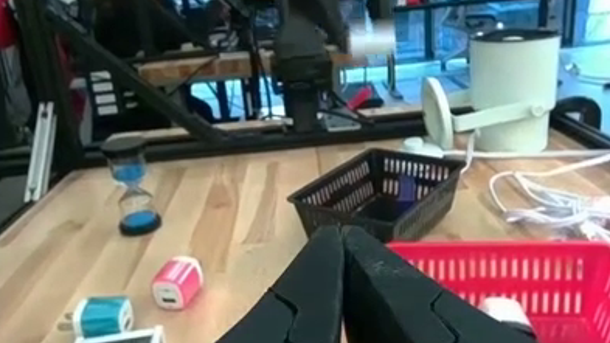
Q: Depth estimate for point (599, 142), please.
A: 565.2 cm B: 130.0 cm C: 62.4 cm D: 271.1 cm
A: C
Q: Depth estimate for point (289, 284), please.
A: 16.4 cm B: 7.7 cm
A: B
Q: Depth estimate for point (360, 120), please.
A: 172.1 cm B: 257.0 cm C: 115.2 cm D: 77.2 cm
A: D
